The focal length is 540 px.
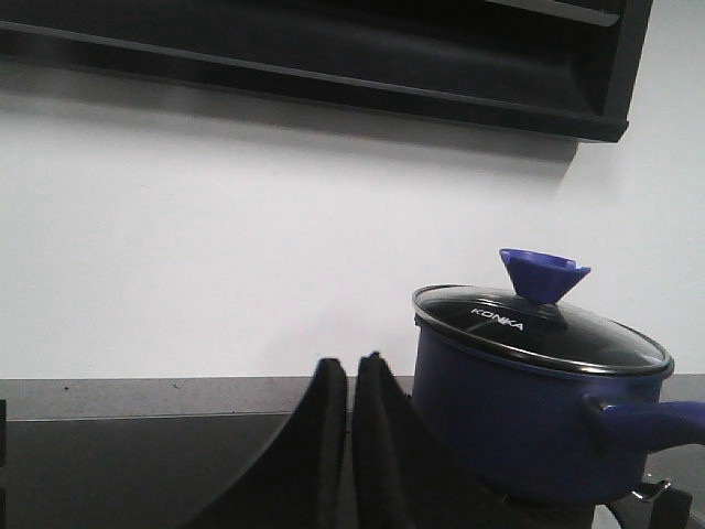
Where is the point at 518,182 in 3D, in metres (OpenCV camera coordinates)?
(0.198, -0.072, 0.653)

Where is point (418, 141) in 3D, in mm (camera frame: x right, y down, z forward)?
(73, -114, 611)

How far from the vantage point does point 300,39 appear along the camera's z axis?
0.509 meters

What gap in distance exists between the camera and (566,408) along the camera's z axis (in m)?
0.303

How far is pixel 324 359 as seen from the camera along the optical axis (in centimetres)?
10.9

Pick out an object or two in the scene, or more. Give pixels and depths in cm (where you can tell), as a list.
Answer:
- glass lid (539, 330)
- blue knob (543, 273): 35.2 cm
- dark range hood (329, 55): 51.8 cm
- pot (519, 412): 31.1 cm

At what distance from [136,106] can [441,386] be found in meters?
0.388

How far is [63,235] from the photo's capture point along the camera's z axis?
0.526m

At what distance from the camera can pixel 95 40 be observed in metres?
0.436

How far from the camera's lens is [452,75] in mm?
558

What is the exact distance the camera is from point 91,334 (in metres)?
0.551

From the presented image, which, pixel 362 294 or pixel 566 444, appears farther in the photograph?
pixel 362 294

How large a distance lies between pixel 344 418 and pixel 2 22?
0.461 meters

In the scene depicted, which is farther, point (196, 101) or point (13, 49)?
point (196, 101)

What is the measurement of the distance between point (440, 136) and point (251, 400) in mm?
351

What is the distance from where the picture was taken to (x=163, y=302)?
1.851 ft

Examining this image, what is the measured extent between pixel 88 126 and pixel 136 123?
1.63 inches

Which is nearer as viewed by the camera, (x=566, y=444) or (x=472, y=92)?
(x=566, y=444)
